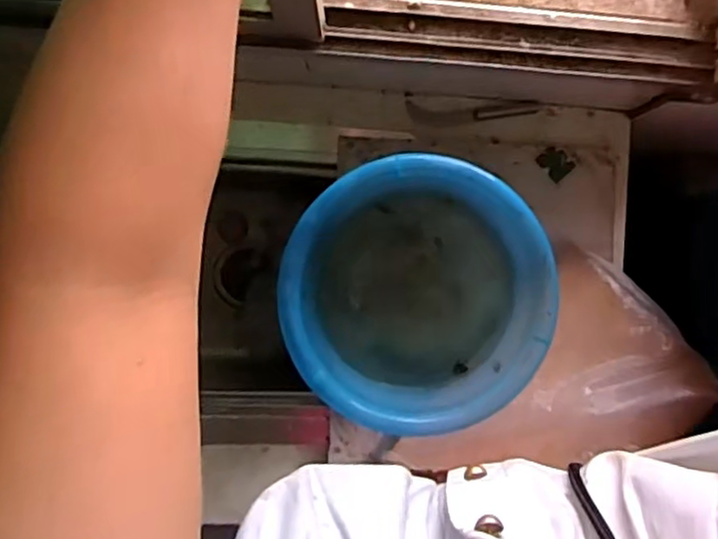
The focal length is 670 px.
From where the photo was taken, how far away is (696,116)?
1080 millimetres

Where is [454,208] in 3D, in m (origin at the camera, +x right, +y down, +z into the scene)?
(0.120, -0.076, 0.809)

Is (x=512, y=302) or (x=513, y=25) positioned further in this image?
(x=512, y=302)

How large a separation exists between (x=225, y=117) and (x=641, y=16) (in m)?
0.625

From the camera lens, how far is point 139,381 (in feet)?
0.748

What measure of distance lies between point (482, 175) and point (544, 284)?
5.60 inches

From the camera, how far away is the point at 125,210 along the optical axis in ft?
0.790

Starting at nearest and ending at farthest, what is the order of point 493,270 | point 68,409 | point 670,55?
point 68,409
point 670,55
point 493,270

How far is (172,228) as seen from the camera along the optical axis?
10.16 inches

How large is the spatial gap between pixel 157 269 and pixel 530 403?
682 millimetres

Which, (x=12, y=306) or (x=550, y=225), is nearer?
(x=12, y=306)

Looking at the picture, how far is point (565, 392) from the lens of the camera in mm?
833

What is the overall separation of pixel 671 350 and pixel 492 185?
34.0cm

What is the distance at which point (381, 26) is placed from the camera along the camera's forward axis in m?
0.722

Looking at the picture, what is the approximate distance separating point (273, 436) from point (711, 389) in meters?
0.588

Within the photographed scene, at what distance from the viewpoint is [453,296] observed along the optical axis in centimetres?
87.3

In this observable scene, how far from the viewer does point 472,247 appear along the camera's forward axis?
820mm

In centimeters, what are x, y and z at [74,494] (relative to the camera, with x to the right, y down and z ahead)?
(-8.1, 6.4, 20.4)

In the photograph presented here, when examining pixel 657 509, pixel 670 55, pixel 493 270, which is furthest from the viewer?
pixel 493 270

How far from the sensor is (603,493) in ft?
0.980

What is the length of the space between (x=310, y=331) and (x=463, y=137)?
32.5 cm

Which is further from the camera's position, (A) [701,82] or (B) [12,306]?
(A) [701,82]

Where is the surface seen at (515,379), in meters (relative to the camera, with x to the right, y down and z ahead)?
(0.180, 0.125, 0.746)
